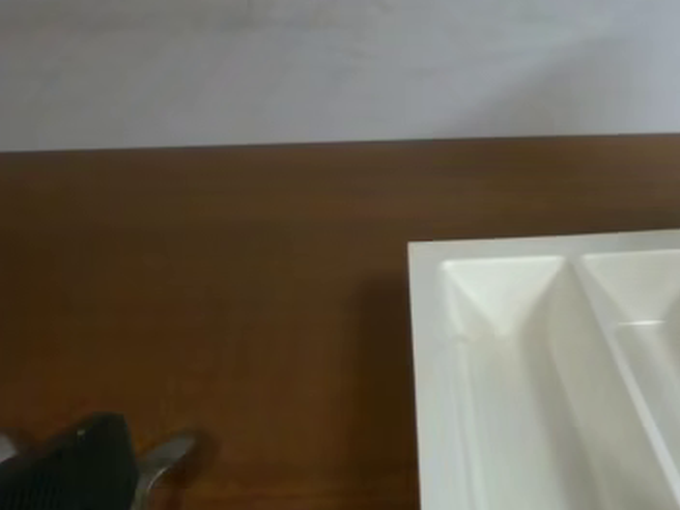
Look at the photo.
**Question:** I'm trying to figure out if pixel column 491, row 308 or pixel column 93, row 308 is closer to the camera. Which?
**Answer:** Pixel column 491, row 308

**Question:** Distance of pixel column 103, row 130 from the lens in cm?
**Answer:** Roughly 62.7 centimeters

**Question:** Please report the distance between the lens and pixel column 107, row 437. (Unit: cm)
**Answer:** Roughly 9.7 centimeters

